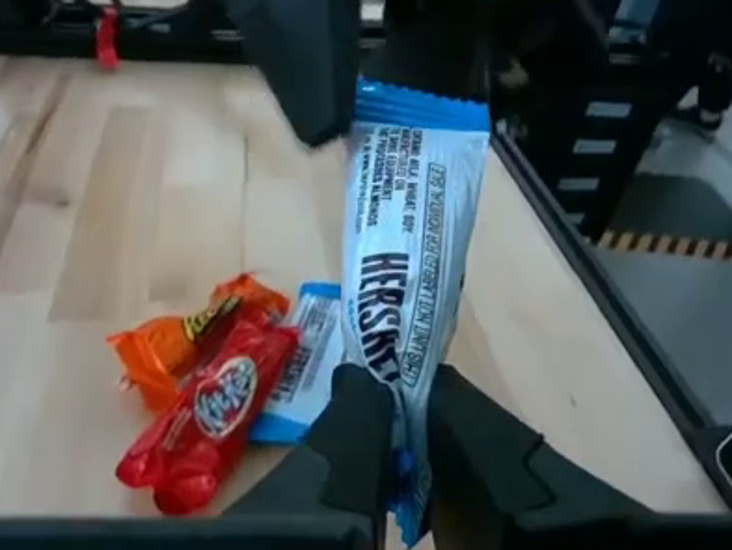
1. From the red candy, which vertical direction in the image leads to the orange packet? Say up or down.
up
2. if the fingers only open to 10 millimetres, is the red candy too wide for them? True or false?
true
